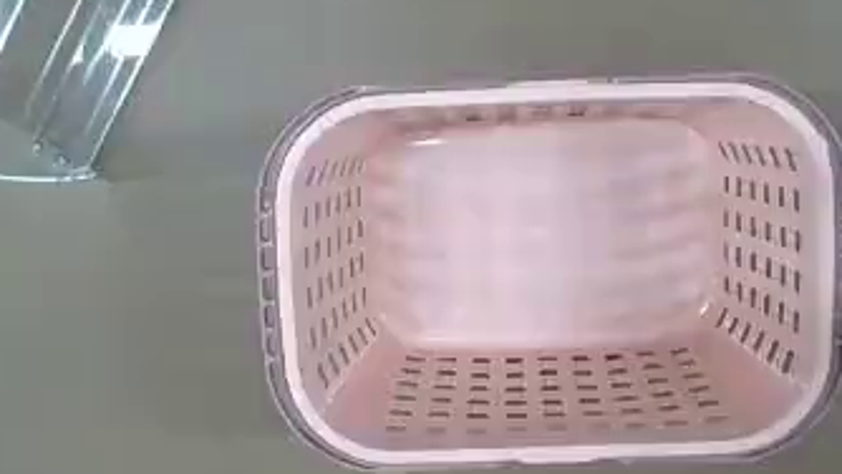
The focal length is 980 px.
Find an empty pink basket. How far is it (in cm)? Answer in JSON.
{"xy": [553, 271], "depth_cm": 66.8}
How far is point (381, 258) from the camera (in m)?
0.664
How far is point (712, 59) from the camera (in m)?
0.653
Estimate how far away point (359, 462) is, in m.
0.512
